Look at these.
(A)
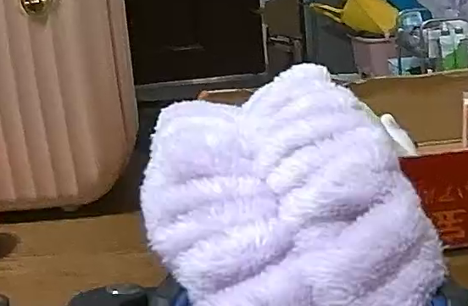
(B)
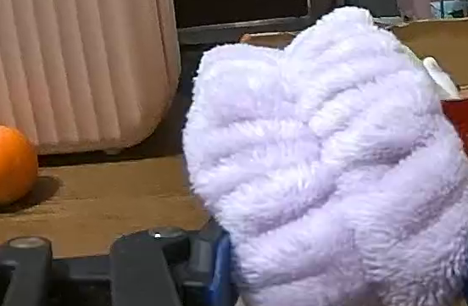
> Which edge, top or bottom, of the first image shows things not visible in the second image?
top
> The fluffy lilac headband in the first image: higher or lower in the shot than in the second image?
lower
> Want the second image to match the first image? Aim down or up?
up
